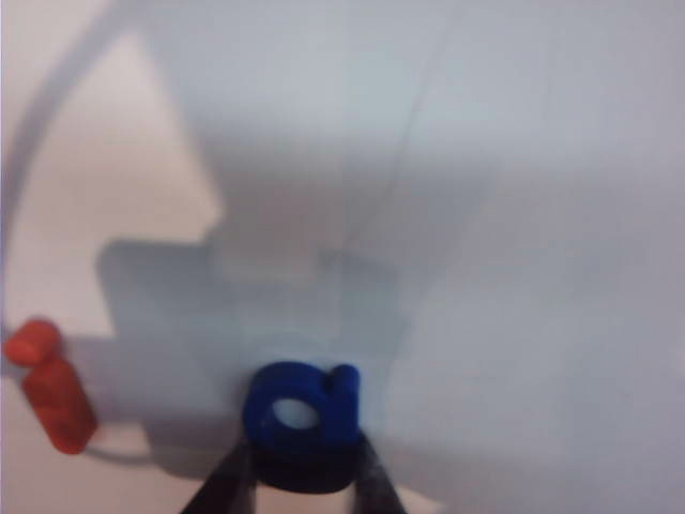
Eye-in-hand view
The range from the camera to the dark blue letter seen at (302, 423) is 9.8 centimetres.
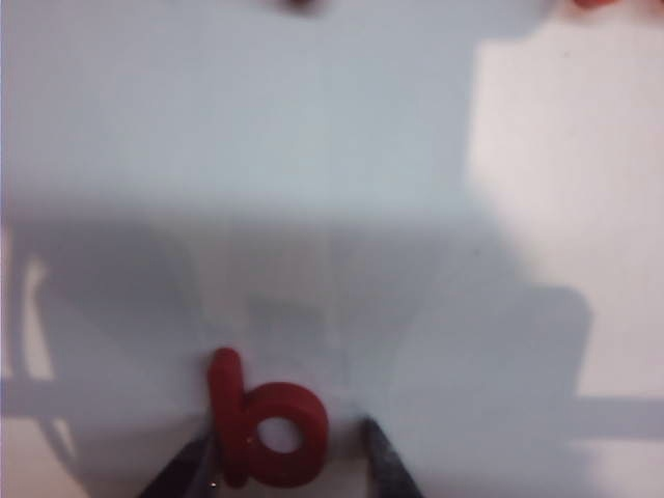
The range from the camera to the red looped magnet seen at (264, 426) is 9.4 centimetres.
